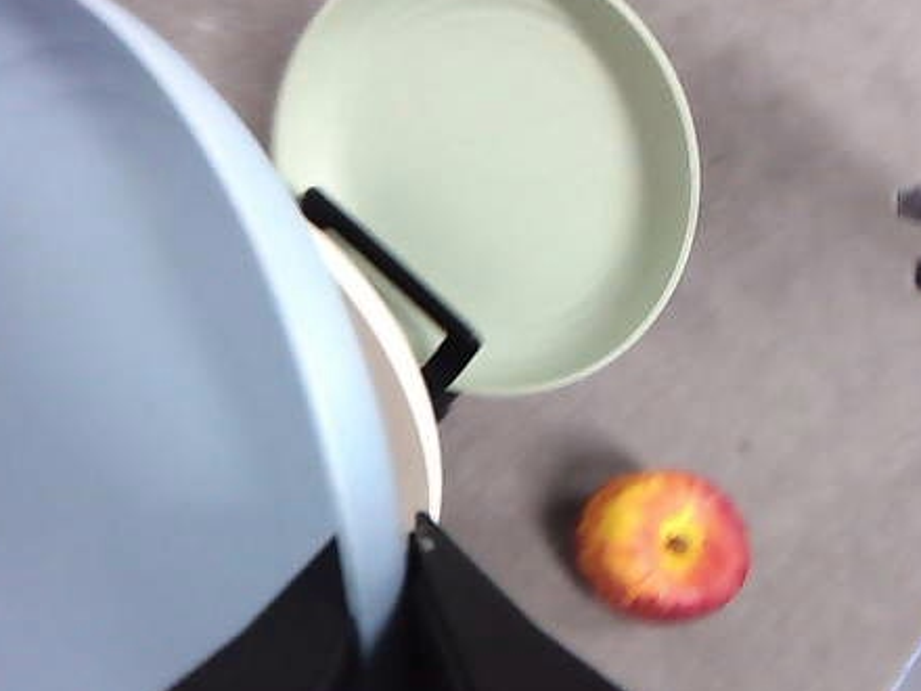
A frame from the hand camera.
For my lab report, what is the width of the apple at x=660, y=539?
8.1 cm

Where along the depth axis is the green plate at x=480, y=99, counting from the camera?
42.6 cm

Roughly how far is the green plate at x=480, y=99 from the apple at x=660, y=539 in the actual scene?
22.1 cm

